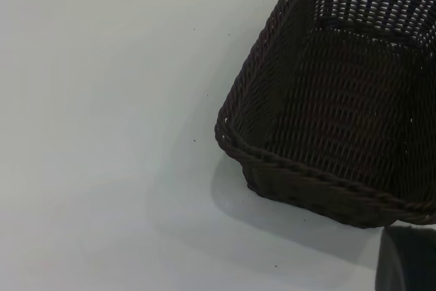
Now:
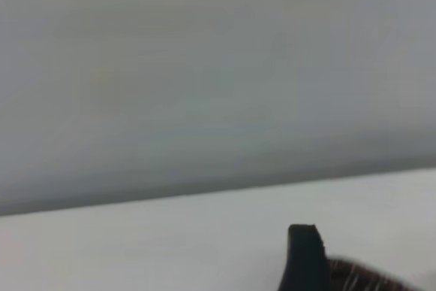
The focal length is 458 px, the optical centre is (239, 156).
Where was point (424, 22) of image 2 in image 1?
out of view
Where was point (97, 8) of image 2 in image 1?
out of view
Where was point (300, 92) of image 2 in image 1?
out of view
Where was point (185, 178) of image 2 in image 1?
out of view
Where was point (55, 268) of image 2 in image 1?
[53, 12]
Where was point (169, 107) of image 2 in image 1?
out of view
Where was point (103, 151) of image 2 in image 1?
out of view
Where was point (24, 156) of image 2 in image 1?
out of view
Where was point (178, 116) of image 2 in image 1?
out of view
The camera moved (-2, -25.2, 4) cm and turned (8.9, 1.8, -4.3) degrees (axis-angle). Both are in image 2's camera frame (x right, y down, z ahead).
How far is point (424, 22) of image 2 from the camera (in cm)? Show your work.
Match in image 1: out of view, so can't triangulate
Depth ≈ 62.1 cm
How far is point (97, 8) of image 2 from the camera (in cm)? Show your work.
Match in image 1: out of view, so can't triangulate
Depth ≈ 49.3 cm
